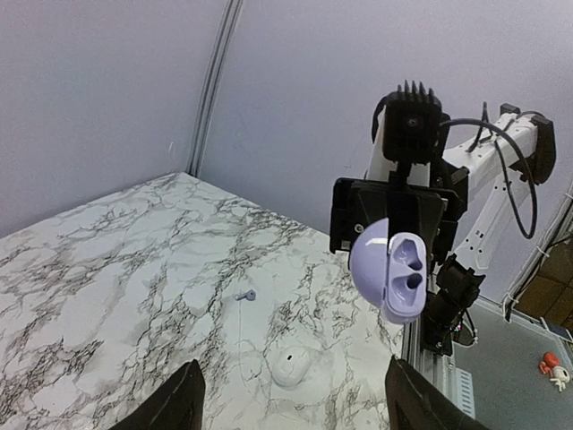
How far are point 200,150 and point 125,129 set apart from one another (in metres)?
0.305

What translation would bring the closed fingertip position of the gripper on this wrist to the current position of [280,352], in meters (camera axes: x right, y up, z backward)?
(-0.017, -0.132, -0.308)

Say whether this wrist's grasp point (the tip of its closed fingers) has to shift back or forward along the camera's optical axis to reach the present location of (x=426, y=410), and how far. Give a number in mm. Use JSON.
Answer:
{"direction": "back", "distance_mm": 33}

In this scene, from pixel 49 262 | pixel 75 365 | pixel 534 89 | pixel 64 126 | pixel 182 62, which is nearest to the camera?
pixel 75 365

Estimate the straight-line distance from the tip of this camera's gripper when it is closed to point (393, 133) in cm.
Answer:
15.7

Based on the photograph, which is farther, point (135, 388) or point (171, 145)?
point (171, 145)

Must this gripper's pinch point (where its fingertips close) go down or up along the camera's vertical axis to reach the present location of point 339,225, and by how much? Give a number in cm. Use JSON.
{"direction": "up", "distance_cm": 5.0}

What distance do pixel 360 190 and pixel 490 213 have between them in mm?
376

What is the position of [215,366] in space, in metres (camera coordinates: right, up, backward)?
(-0.098, -0.185, -0.347)

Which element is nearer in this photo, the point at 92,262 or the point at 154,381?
the point at 154,381

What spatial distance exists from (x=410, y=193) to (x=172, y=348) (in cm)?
33.6

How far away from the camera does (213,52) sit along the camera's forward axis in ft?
2.478

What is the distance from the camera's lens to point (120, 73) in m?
0.523

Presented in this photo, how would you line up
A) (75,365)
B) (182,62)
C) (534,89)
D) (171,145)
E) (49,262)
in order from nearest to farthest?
(75,365) → (49,262) → (534,89) → (182,62) → (171,145)

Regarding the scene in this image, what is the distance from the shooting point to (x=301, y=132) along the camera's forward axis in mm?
769

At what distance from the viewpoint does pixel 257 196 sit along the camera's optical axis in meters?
0.881

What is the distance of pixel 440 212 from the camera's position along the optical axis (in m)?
0.190

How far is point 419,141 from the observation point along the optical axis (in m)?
0.183

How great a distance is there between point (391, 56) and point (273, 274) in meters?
0.564

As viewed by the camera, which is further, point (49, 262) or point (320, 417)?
point (49, 262)

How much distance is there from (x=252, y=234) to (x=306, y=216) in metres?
0.220

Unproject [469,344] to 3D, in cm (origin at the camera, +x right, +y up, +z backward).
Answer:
(36.7, -25.4, -51.6)

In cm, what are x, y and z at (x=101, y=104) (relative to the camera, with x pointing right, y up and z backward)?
(-40.0, 24.5, -51.6)

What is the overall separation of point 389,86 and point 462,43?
0.215m

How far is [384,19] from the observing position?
23.38 inches

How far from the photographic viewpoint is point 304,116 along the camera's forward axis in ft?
2.468

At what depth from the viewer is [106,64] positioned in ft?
1.565
